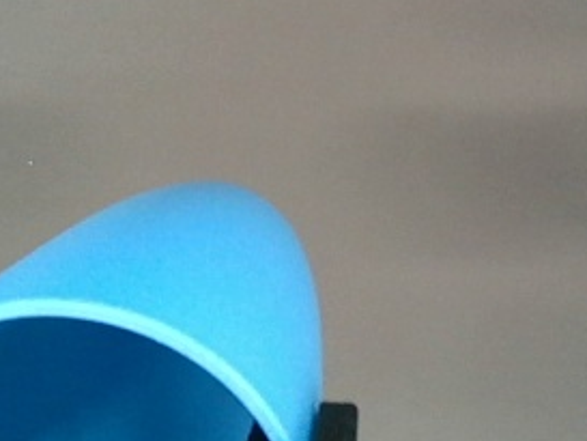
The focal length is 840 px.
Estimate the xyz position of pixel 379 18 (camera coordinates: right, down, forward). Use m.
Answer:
(0.044, -0.103, 0.414)

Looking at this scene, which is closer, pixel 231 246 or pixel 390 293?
pixel 231 246

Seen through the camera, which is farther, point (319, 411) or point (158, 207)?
point (158, 207)

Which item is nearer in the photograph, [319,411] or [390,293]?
[319,411]

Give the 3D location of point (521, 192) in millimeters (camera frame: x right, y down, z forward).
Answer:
(126, -15, 451)

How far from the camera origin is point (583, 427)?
52.0cm

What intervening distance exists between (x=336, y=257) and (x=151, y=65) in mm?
147

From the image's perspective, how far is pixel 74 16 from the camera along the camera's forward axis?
426 millimetres

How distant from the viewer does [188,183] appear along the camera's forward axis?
447 millimetres

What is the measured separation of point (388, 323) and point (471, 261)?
63mm

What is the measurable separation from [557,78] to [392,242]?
0.13 metres

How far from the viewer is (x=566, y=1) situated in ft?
1.32

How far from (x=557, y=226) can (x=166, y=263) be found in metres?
0.35

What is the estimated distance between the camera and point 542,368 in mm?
503

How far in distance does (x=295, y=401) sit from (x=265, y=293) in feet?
0.09

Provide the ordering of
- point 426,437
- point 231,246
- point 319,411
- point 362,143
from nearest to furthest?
point 319,411
point 231,246
point 362,143
point 426,437

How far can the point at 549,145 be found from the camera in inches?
17.22

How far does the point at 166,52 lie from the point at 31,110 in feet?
0.27

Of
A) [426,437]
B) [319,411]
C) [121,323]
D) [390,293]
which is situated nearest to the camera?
[121,323]

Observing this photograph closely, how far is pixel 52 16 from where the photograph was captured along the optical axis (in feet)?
1.40

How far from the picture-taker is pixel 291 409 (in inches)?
5.60

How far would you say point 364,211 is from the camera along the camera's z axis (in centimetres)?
46.3

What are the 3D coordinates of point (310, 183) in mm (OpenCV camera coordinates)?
(10, -21, 458)
